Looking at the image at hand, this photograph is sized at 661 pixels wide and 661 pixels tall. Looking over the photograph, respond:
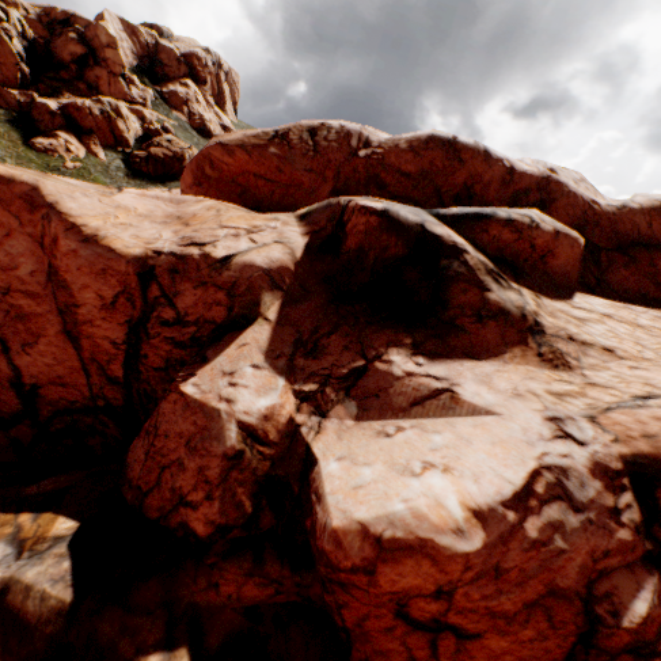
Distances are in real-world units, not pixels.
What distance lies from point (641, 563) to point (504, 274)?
10.5 m

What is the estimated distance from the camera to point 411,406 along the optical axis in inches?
495

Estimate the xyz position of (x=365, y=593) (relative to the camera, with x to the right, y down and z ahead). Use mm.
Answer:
(699, 5197, 8382)

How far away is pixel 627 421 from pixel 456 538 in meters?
6.13

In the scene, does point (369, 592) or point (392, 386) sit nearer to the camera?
point (369, 592)

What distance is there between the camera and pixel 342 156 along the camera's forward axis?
23298 millimetres

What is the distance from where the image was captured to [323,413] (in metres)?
12.6

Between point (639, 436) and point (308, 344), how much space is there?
9.41 metres

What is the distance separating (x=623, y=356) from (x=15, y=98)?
222 ft

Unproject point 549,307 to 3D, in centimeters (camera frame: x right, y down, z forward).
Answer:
(822, -84, 1638)

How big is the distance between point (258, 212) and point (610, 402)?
653 inches

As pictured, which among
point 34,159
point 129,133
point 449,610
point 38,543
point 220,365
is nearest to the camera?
point 449,610

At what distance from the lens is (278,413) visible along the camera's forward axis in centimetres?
1212

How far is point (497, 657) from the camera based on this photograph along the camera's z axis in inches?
337

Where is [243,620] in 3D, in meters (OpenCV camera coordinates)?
(-2.10, 7.06, 10.29)

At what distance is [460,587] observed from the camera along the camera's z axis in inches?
321

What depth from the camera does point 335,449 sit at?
38.0 ft

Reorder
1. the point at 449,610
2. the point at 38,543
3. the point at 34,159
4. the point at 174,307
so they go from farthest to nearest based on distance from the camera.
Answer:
the point at 34,159
the point at 174,307
the point at 38,543
the point at 449,610

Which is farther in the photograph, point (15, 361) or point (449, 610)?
point (15, 361)

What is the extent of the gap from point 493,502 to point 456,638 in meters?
2.84

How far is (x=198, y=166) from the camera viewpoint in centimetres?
2550

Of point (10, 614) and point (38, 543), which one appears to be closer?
point (10, 614)

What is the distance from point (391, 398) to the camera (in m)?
12.9
